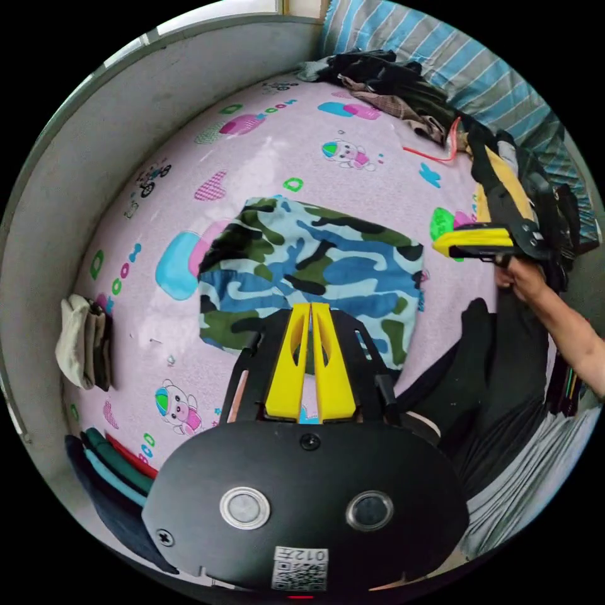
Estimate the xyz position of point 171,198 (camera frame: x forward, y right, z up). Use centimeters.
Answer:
(33.7, -35.0, 28.7)

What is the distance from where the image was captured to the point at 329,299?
0.274 m

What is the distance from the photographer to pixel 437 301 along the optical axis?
325 mm

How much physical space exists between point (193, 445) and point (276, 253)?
0.903 ft

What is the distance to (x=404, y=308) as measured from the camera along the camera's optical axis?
0.907 ft

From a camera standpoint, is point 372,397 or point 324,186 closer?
point 372,397

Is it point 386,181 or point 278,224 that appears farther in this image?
point 386,181

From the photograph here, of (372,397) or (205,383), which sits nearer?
(372,397)

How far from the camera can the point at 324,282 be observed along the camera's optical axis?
0.278 m

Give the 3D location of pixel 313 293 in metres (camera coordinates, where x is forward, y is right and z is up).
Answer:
(0.273, 0.014, 0.021)

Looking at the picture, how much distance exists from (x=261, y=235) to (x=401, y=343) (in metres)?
0.298

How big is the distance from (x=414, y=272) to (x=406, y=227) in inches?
5.29

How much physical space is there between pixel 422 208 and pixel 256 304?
44.7cm

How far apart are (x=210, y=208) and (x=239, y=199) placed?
0.233ft

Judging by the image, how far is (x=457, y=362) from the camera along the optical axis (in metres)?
0.275

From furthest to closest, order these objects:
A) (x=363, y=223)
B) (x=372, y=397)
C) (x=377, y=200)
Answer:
(x=377, y=200) → (x=363, y=223) → (x=372, y=397)

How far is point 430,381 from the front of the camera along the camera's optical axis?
28.6 cm

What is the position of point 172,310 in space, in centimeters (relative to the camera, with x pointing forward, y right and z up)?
(31.4, -27.8, -0.6)

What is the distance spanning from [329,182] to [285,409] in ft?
1.430

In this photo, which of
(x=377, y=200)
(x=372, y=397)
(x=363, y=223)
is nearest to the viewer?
(x=372, y=397)

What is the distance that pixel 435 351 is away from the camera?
12.43 inches

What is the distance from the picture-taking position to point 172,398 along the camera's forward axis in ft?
0.976

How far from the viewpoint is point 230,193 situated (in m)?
0.339
